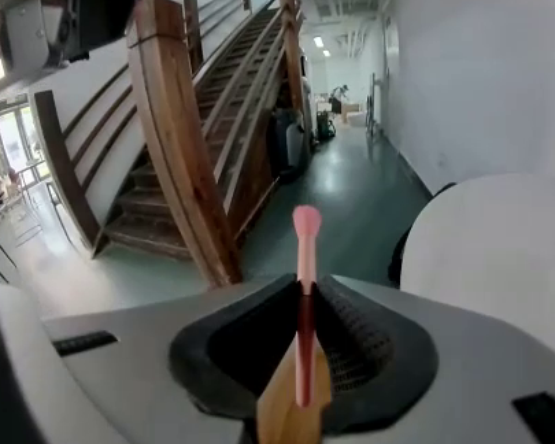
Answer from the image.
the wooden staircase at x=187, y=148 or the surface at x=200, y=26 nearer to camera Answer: The wooden staircase at x=187, y=148 is in front.
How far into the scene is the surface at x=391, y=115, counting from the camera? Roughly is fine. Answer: About 266 cm from the camera.
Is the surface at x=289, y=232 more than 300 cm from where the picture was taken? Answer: No
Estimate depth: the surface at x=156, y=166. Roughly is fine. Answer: About 75 cm.
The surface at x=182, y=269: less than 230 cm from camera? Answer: Yes
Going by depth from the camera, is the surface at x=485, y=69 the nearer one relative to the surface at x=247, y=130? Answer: Yes
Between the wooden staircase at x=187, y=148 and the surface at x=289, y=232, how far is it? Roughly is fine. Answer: 109 cm or so.
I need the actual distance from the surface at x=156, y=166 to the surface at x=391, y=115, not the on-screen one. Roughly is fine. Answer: Best guess: 327 cm.
